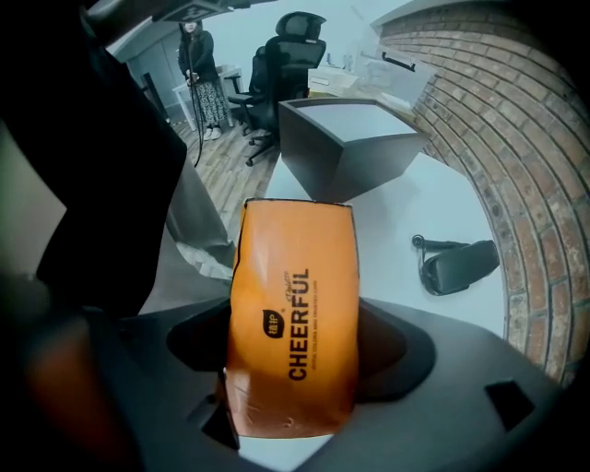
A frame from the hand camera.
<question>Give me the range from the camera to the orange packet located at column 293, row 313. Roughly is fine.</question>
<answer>0.08 meters</answer>
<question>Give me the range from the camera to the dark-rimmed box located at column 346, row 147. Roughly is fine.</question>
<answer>0.10 meters</answer>
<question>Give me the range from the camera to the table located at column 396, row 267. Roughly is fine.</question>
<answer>0.16 meters</answer>
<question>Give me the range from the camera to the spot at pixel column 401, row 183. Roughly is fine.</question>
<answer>0.21 meters</answer>
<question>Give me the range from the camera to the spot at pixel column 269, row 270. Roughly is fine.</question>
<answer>0.09 meters</answer>
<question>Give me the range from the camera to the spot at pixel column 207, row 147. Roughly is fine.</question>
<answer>1.42 meters</answer>
